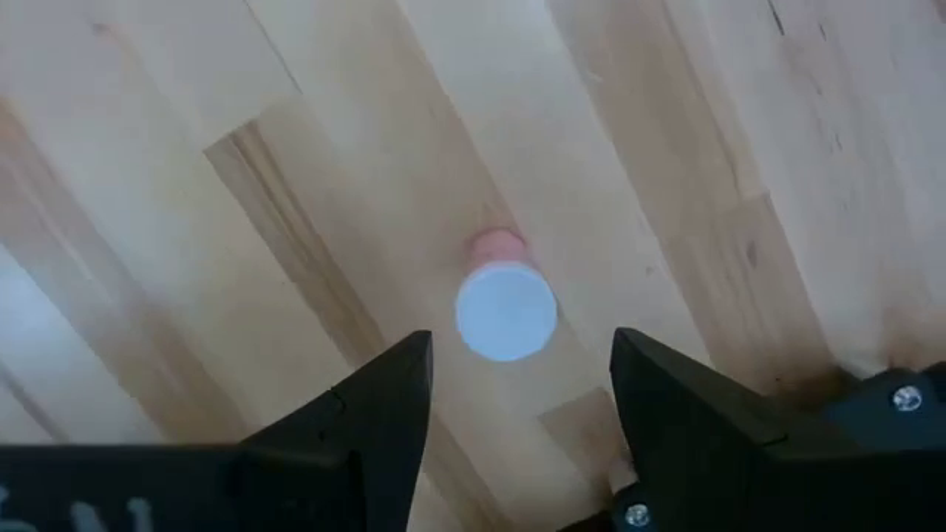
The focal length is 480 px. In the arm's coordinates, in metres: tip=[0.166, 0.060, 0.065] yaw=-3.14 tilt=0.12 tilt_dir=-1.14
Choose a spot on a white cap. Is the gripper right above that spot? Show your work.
White cap: pixel (506, 308)
Going straight down, the gripper lands at: (523, 319)
Offset right in the picture ≈ -0.005 m
Offset up in the picture ≈ 0.003 m
Picture right, in the arm's axes = (cos(yaw), sin(yaw)) = (cos(-3.14), sin(-3.14)) = (-1.000, -0.002)
Picture up, in the arm's axes = (-sin(yaw), cos(yaw)) = (0.002, -1.000)
Move = offset right × picture right + offset up × picture up = -0.005 × (-1.000, -0.002) + 0.003 × (0.002, -1.000) = (0.005, -0.003) m
Target = tip + move = (0.166, 0.060) + (0.005, -0.003) = (0.171, 0.057) m
Length of the move = √(0.005² + (-0.003)²) = 0.006 m
Lined up (within 0.02 m)? 0.006 < 0.02, so yes
